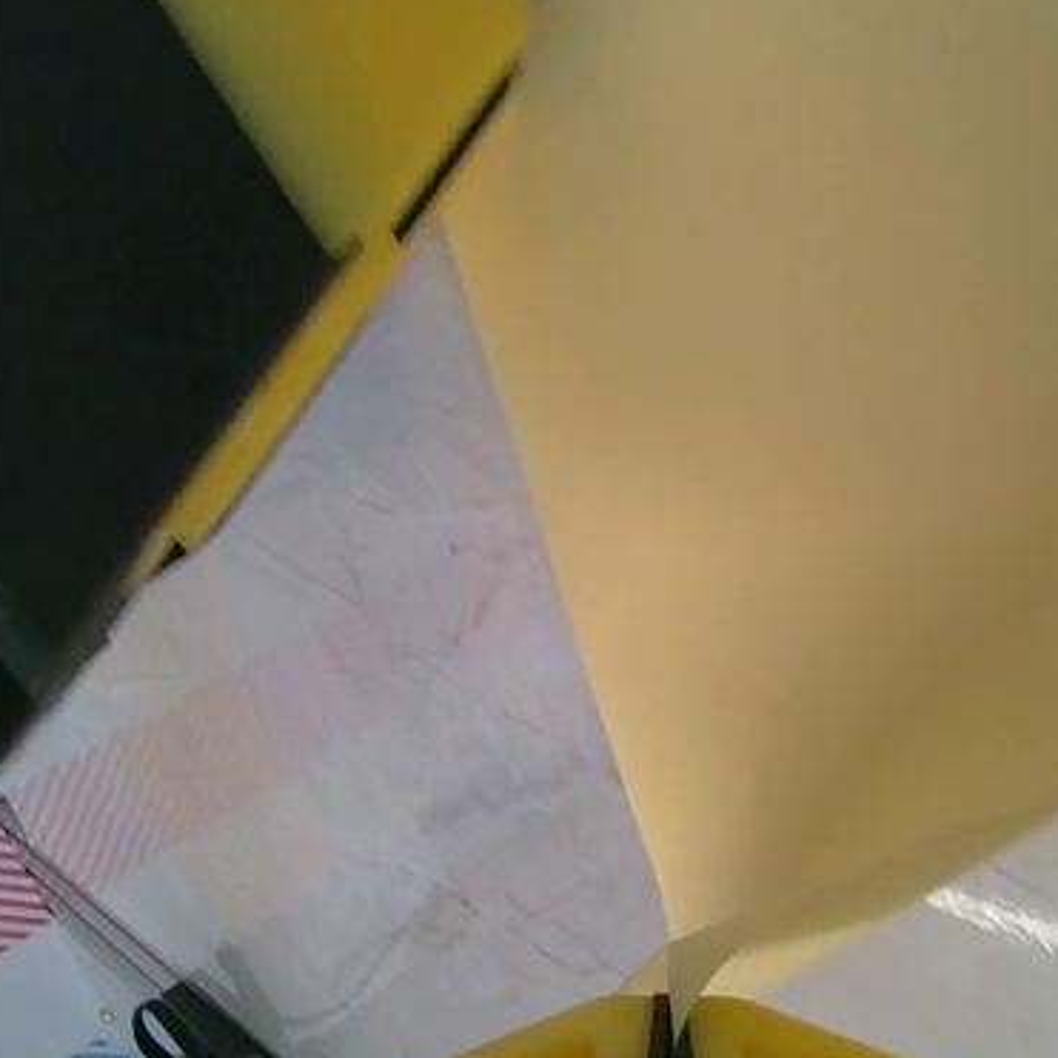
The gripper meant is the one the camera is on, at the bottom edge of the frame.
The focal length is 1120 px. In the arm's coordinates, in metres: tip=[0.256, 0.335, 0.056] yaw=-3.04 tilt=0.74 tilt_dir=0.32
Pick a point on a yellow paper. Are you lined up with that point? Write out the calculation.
Yellow paper: at (939, 289)
Where the gripper would land if lowered vertically: (941, 777)
Error right in the image ≈ -0.008 m
Error up in the image ≈ 0.051 m
Image right, in the arm's axes = (cos(yaw), sin(yaw)) = (cos(-3.04), sin(-3.04)) = (-0.995, -0.101)
Image up, in the arm's axes = (-sin(yaw), cos(yaw)) = (0.101, -0.995)
Move = error right * image right + error up * image up = -0.008 * (-0.995, -0.101) + 0.051 * (0.101, -0.995) = (0.013, -0.050) m
New position = tip + move = (0.256, 0.335) + (0.013, -0.050) = (0.269, 0.285) m
Distance to move = sqrt(0.013^2 + (-0.050)^2) = 0.052 m
Lined up (within 0.02 m)? 0.052 >= 0.02, so no
